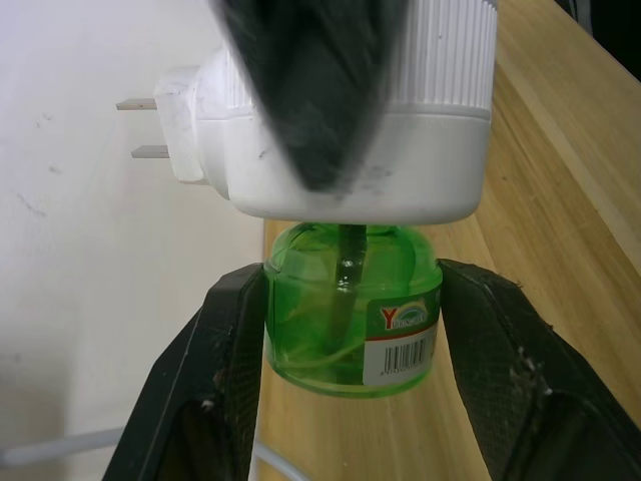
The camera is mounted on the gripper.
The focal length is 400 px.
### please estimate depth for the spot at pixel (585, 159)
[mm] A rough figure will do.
266

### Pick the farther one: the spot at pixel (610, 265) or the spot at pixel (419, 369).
spot at pixel (610, 265)

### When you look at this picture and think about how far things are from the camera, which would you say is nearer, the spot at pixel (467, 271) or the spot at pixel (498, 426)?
spot at pixel (498, 426)

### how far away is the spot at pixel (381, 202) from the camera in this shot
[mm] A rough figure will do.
64

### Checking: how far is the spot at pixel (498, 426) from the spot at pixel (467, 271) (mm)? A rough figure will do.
33

